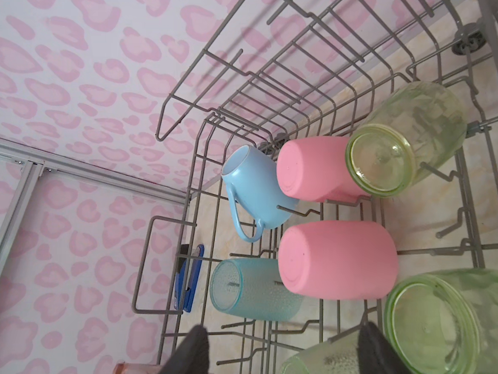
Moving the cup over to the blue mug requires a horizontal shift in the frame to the left.
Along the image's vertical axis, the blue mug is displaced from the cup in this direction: up.
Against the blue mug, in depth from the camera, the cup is closer.
